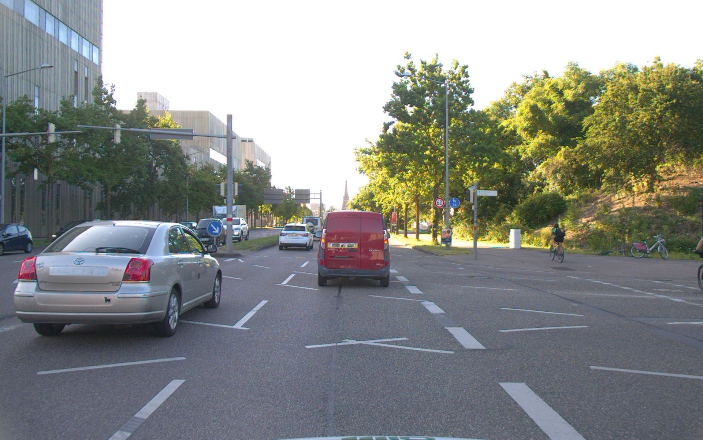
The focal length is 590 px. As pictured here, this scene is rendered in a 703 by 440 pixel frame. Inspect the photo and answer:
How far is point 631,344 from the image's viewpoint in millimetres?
7298

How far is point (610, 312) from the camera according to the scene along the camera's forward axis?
1025 centimetres

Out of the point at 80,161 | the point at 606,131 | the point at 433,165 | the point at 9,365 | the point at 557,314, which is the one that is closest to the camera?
the point at 9,365

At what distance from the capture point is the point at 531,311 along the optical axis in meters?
10.3

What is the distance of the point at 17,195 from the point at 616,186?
1774 inches

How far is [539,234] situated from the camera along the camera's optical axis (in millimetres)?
38160

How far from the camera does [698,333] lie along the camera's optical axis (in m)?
8.26

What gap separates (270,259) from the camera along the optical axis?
23476mm

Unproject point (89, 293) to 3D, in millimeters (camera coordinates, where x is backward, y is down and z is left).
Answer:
(-6363, 787, 2882)

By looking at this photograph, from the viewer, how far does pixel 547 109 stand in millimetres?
50733

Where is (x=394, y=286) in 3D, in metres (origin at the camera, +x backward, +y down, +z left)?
(-14.23, 1.60, -0.90)

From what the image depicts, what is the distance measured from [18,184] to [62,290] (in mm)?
48577

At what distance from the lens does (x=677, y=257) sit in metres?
27.3

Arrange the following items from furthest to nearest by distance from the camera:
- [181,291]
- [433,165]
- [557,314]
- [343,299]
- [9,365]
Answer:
[433,165]
[343,299]
[557,314]
[181,291]
[9,365]

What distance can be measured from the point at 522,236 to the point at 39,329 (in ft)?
121

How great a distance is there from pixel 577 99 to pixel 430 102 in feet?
56.9

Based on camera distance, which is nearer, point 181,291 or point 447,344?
point 447,344

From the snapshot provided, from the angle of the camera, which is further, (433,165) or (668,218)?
(433,165)

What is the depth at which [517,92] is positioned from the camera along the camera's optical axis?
60.9m

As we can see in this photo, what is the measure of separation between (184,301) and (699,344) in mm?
6734

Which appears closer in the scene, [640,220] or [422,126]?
[640,220]

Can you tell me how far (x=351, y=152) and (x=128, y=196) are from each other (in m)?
23.7

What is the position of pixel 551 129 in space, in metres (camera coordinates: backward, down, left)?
(-51.55, -7.23, -16.94)
